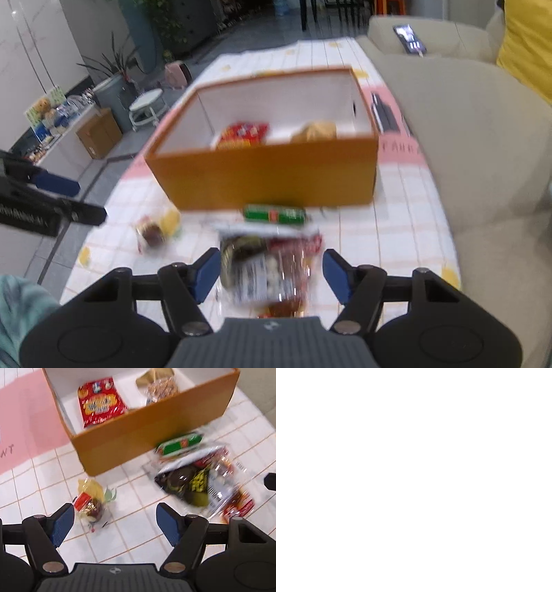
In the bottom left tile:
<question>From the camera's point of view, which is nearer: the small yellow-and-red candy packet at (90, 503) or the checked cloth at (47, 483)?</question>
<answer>the small yellow-and-red candy packet</answer>
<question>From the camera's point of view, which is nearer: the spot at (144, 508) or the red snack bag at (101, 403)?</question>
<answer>the spot at (144, 508)</answer>
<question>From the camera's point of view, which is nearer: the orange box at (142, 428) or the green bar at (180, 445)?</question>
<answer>the orange box</answer>
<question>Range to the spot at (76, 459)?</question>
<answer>34.4 cm</answer>
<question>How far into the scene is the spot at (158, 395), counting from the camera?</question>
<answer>37.4 cm</answer>
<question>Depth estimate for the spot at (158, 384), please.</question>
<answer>38.5 cm</answer>
